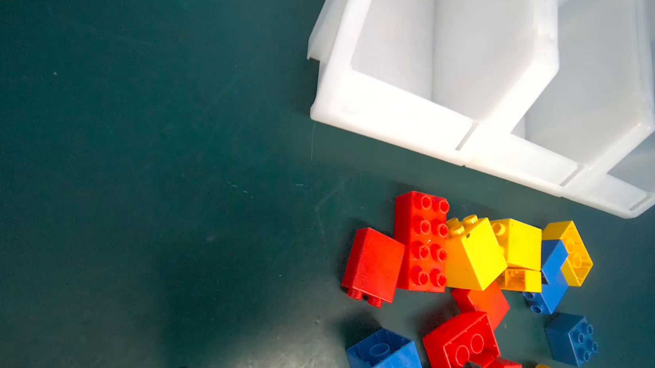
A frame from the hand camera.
<question>With scissors working down from the picture's top, which of the yellow brick @ (562, 230) or the blue lego @ (386, 363) do they reach first?</question>
<answer>the yellow brick</answer>
<question>If a background remover erased everything farther away than the nearer of the yellow brick @ (562, 230) and the blue lego @ (386, 363), would the yellow brick @ (562, 230) be erased?</question>
<answer>yes</answer>
<question>If the camera photo were rotated 360 degrees, which side of the blue lego @ (386, 363) would the yellow brick @ (562, 230) appear on: right or left?</question>
<answer>right</answer>
<question>Which way, right or left in the camera's view, would the blue lego @ (386, 363) move if kicked on the side turned away from the yellow brick @ (562, 230)?</question>
<answer>right</answer>
<question>To drag a selection box from the center of the yellow brick @ (562, 230) to the center of the blue lego @ (386, 363) in top-origin pixel coordinates, would the y displacement be negative or positive?</question>
<answer>positive</answer>
<question>If you stood where the camera is, facing the same way, which way, right or left, would you turn your head to look straight at the yellow lego @ (475, 265)?</question>
<answer>right</answer>
